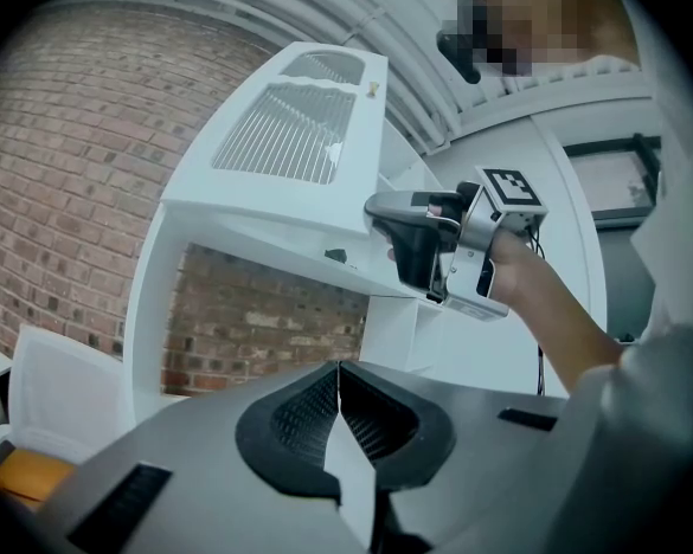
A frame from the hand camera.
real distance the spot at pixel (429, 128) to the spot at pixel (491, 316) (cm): 151.0
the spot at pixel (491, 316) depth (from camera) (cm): 13.8
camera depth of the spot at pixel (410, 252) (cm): 20.1
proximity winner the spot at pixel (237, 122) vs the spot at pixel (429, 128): spot at pixel (237, 122)
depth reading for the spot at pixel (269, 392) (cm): 6.7
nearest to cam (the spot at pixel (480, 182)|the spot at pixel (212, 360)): spot at pixel (480, 182)
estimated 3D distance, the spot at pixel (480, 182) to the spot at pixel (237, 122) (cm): 38.4
